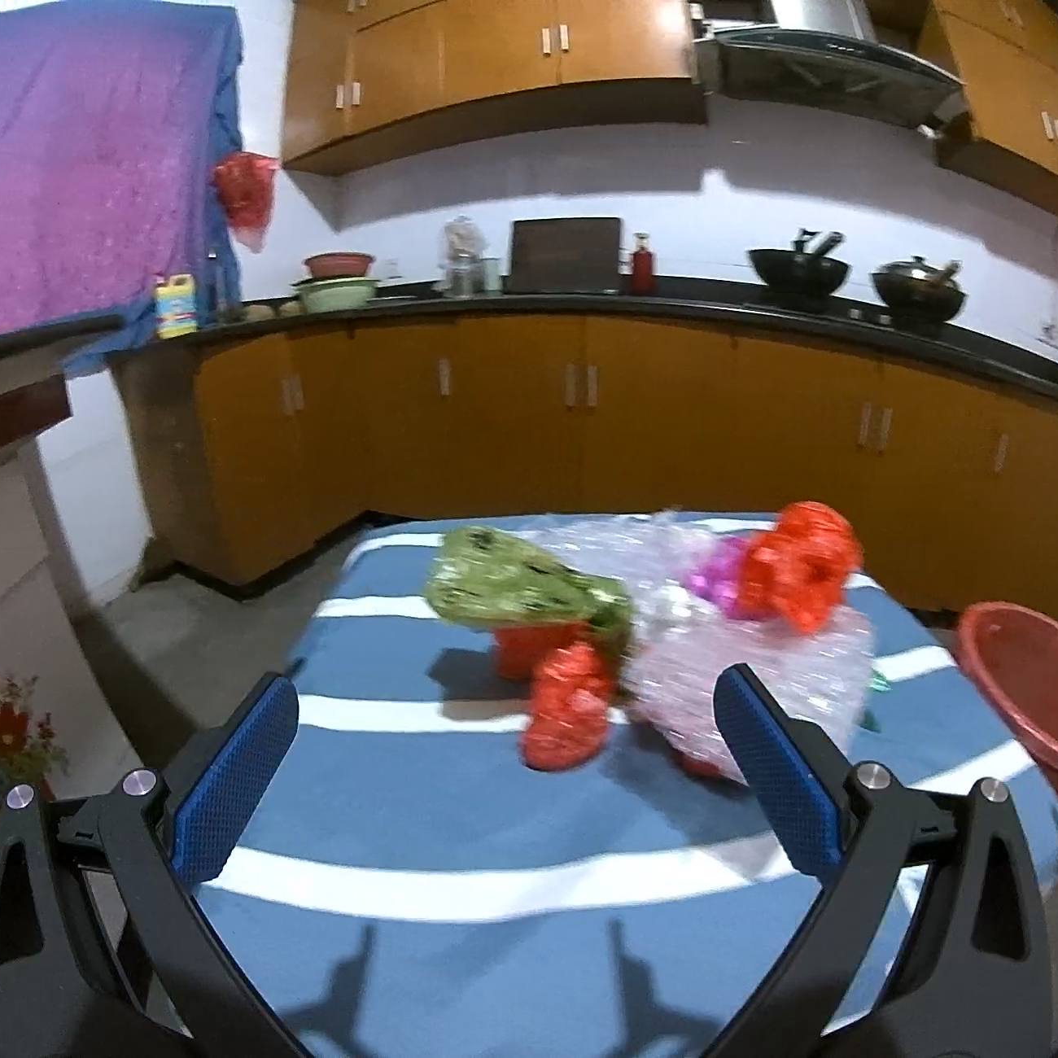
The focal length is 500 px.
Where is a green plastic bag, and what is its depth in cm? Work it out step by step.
Pixel: (492, 578)
Endpoints: (433, 567), (632, 609)
Apparent size = sqrt((632 - 433)**2 + (609 - 567)**2) = 203 px
Physical size ~ 11.9 cm
Distance from the camera = focal length * physical size / apparent size = 500 * 11.9 / 203 = 29.3 cm
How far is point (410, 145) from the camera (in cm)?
153.3
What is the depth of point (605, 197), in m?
1.46
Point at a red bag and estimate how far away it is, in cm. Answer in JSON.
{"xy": [244, 177], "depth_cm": 130.8}
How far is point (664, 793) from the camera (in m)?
0.24
